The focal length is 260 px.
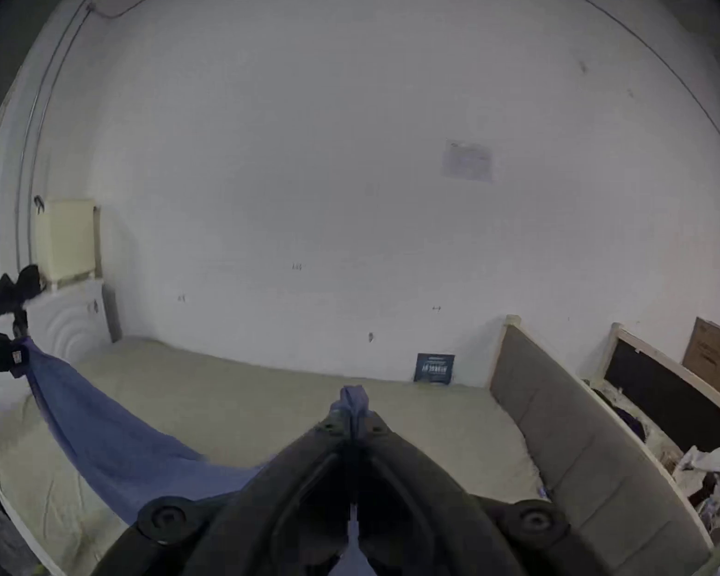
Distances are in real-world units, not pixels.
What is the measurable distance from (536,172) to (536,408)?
0.948 m

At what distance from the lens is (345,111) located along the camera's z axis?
919 millimetres

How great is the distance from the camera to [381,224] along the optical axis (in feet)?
3.332

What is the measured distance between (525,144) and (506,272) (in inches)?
22.98

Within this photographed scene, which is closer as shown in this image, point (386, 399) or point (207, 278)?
point (386, 399)

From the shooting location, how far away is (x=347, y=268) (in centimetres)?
106.1

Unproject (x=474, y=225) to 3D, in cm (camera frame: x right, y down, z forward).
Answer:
(46.6, -25.6, 99.1)

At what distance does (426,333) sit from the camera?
110.0 cm

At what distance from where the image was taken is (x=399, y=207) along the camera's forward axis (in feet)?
3.267

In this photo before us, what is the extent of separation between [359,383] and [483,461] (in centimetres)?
59.6

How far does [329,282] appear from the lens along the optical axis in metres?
1.077

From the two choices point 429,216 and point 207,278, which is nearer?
point 429,216

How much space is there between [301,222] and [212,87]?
2.859 feet

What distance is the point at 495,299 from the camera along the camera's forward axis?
1048mm

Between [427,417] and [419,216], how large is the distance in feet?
2.498

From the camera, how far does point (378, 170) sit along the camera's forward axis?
0.968m

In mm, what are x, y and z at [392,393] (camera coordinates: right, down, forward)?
(134, 431, 1016)

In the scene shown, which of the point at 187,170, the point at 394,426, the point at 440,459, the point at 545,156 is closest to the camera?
the point at 440,459

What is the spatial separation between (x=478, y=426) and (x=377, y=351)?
53.1 cm

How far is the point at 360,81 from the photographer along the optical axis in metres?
0.883

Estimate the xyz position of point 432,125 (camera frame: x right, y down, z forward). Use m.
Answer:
(0.291, -0.658, 0.909)

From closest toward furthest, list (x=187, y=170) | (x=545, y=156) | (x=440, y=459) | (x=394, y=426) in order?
(x=440, y=459) < (x=394, y=426) < (x=545, y=156) < (x=187, y=170)

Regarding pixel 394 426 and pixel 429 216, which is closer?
pixel 394 426
